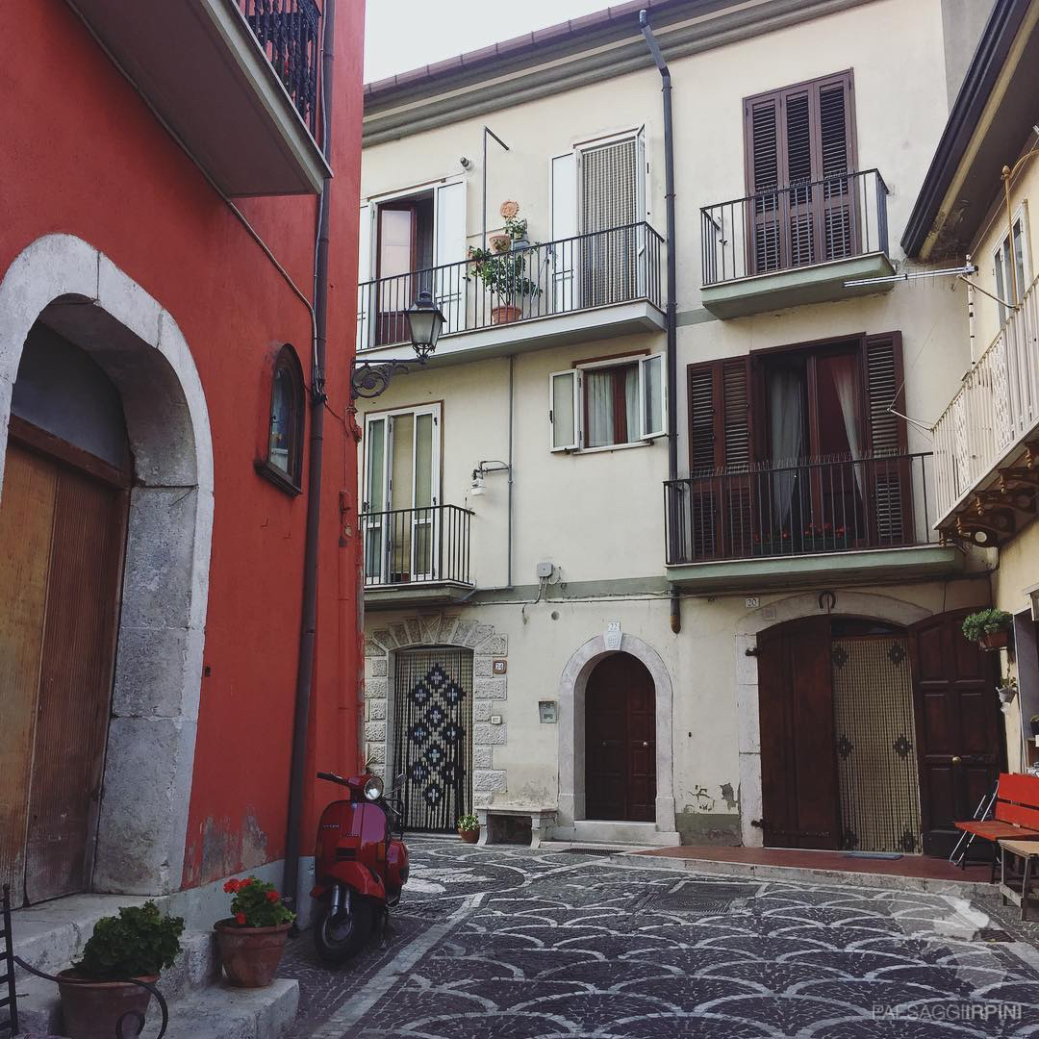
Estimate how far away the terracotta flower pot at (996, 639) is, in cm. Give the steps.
Edges: (979, 644), (1009, 639)
Actual size ≈ 30.3 cm
Size in pixels = √((1009 − 979)² + (644 − 639)²) = 30 px
Focal length ≈ 1090 px
Depth = focal length × actual size ÷ size in pixels = 1090 × 30.3 ÷ 30 = 1100.9 cm
